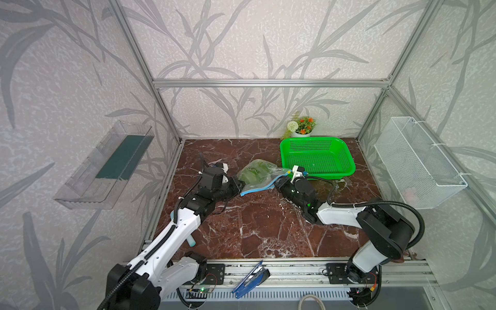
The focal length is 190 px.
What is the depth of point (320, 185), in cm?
100.2
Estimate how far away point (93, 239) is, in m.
0.651
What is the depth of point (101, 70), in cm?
68.2
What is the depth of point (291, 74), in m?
0.952
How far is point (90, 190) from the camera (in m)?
0.634
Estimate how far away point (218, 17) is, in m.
0.767
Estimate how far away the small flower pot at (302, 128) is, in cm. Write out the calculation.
Edge pixels: (299, 118), (305, 137)
Physical span ≈ 11.8 cm
Span in the image = √((305 − 299)² + (137 − 118)²) = 20 px
Depth = focal length × physical span / span in the image = 190 × 11.8 / 20 = 112.1 cm
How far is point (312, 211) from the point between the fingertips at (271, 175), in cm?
25.3
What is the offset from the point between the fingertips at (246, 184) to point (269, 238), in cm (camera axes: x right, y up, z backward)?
10.0, -24.8, -5.3
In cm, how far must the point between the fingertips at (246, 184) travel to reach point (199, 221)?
28.4
